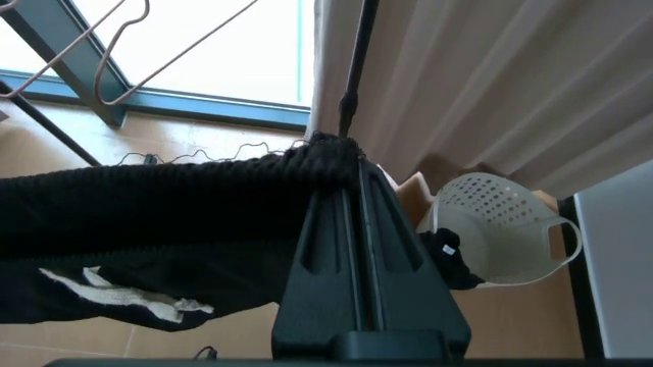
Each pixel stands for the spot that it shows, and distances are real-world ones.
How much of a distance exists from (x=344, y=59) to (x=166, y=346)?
111.9cm

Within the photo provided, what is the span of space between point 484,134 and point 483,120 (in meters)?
0.060

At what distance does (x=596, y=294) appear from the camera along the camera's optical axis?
1199 mm

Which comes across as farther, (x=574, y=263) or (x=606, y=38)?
(x=574, y=263)

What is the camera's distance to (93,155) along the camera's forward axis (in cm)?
142.3

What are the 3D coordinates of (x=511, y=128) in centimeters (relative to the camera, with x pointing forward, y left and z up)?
(89.5, -51.5, 14.4)

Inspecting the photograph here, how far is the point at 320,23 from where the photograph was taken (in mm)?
738

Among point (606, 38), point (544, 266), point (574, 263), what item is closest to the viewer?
point (606, 38)

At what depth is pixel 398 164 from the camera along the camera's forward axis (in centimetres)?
120.0

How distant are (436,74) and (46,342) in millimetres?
1504

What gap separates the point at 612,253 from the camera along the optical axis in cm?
114.1

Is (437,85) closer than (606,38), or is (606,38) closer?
(606,38)

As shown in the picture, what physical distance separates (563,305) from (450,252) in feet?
2.336

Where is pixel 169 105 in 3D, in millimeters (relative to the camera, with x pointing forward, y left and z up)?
(1491, 699, 346)

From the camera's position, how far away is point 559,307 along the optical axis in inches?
50.71

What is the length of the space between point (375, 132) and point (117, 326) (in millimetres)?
1125

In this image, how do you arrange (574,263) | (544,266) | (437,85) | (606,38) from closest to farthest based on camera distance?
(606,38) → (437,85) → (544,266) → (574,263)

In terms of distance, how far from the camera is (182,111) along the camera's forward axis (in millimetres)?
1489

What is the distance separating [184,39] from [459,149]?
1068 millimetres

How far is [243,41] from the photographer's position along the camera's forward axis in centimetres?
120.8

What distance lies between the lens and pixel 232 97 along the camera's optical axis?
4.988ft

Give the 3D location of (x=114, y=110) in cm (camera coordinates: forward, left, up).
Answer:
(144.1, 92.2, 31.3)

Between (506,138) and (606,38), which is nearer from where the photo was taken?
(606,38)
